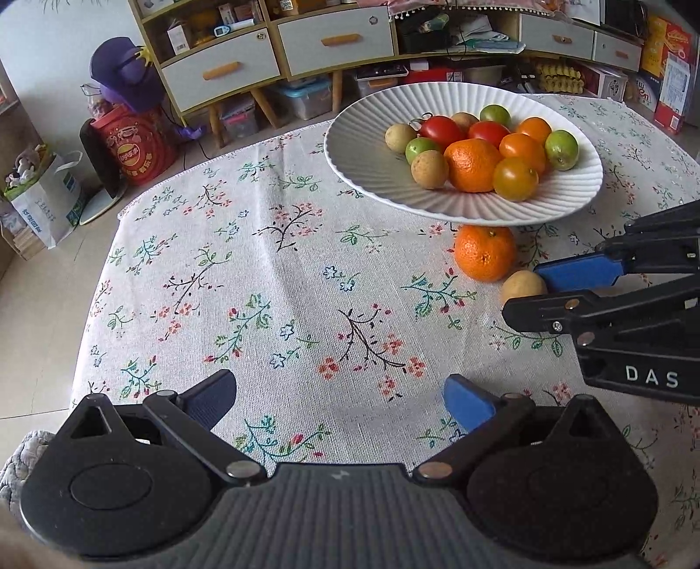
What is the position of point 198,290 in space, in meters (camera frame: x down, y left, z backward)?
(-0.006, 0.101, -0.216)

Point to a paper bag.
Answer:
(43, 205)

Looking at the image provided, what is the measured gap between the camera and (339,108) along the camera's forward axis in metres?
1.047

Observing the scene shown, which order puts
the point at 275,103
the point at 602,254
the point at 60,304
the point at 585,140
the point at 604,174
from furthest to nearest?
1. the point at 275,103
2. the point at 60,304
3. the point at 604,174
4. the point at 585,140
5. the point at 602,254

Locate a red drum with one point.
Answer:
[131, 149]

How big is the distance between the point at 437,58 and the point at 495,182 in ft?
3.710

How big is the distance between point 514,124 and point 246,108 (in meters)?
1.025

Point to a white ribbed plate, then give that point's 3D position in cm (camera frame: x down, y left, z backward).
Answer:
[363, 153], at (-10.7, -1.7, -22.3)

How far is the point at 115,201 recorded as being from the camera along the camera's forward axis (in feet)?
3.319

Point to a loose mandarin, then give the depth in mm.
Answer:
(485,252), 162 mm

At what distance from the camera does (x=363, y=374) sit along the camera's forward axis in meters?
0.162

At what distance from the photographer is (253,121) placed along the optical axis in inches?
40.17

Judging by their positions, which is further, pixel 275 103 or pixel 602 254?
pixel 275 103

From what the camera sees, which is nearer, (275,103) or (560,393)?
(560,393)

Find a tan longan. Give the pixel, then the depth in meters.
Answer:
(523, 286), 0.148 meters

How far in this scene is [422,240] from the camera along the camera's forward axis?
0.664 feet

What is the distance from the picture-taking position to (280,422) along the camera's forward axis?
154mm

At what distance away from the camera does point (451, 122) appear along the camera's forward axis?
0.216 m

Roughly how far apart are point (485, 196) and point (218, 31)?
1.064 meters

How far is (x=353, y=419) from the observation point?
14.9cm

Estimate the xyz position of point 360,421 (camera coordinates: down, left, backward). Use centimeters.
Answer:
(5.8, -1.0, -14.8)

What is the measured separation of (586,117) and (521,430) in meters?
0.437
